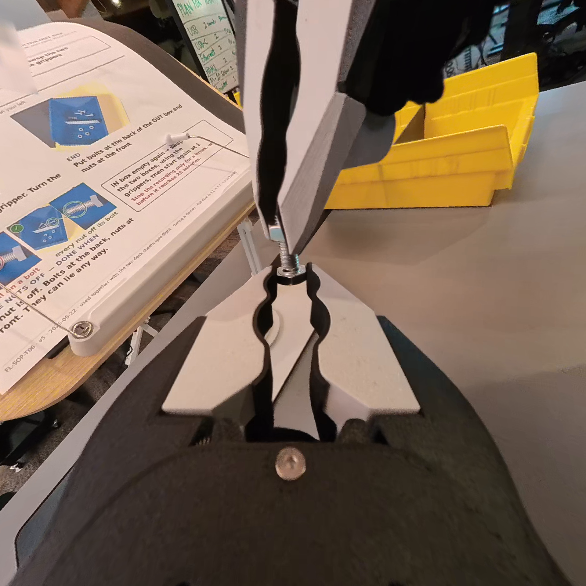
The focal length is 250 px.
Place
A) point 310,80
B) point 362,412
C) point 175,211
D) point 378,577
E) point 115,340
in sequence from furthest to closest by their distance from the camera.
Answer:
point 175,211
point 115,340
point 310,80
point 362,412
point 378,577

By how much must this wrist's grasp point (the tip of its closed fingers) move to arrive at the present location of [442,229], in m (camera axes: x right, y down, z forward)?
(0.201, -0.071, 0.179)

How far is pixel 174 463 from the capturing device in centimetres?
4.9

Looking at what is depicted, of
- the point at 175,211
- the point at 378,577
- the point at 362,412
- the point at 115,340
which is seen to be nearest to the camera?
the point at 378,577

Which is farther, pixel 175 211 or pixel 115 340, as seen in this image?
pixel 175 211

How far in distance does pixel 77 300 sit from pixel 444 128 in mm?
577

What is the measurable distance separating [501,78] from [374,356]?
0.52 meters

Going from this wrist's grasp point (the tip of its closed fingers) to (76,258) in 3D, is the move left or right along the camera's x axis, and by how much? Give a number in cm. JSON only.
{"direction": "left", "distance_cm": 16.0}

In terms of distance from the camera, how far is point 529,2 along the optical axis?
1054 mm

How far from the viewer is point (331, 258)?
1.253 feet

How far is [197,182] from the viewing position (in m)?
0.23

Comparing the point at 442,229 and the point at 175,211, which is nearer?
the point at 175,211

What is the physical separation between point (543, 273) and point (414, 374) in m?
0.27

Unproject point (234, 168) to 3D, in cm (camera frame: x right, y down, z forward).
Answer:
(-5.7, -12.3, 24.1)

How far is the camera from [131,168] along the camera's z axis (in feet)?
0.72

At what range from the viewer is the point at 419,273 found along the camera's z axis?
0.30m

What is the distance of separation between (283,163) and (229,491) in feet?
0.42

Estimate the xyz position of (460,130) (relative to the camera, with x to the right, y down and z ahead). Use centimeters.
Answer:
(29.0, -28.1, 42.6)

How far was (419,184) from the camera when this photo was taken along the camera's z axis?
343 mm

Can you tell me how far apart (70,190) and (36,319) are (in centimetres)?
10.6

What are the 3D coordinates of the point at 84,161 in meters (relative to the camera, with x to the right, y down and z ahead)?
(-0.177, -0.112, 0.209)

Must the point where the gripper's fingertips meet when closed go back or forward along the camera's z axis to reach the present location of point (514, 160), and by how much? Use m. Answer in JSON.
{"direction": "forward", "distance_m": 0.128}

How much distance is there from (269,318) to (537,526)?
0.677 feet

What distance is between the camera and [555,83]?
175.8cm

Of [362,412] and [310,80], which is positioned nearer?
[362,412]

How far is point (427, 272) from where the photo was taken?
0.969ft

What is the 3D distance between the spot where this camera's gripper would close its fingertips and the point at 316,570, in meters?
0.13
